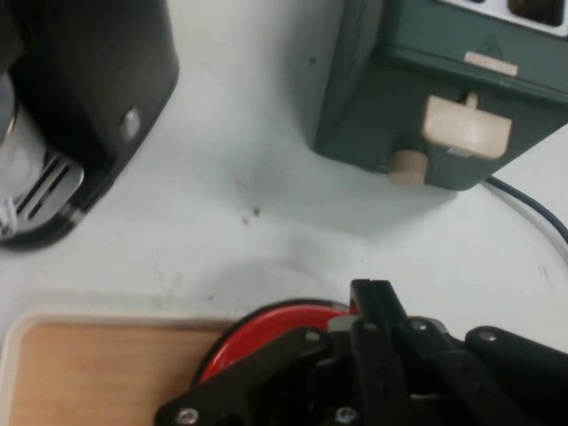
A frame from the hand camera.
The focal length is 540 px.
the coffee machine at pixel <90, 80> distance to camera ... 0.307 metres.
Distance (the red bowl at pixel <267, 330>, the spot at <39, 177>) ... 0.196 metres.
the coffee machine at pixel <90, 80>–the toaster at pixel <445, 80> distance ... 0.200 metres.
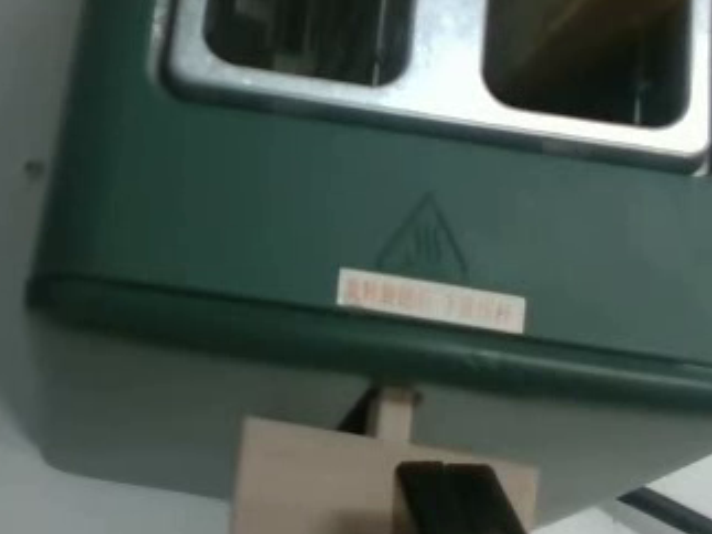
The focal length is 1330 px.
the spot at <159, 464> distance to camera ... 0.317 metres.
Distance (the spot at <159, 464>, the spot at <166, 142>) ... 0.124 metres.
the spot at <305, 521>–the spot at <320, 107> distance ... 0.068 metres.
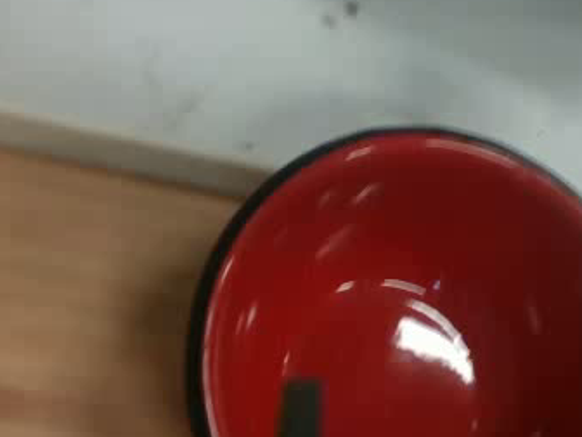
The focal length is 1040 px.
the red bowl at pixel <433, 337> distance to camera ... 0.386 metres.
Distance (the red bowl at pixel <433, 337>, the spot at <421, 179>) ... 0.065 metres.
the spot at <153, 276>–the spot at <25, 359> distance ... 0.052 metres.
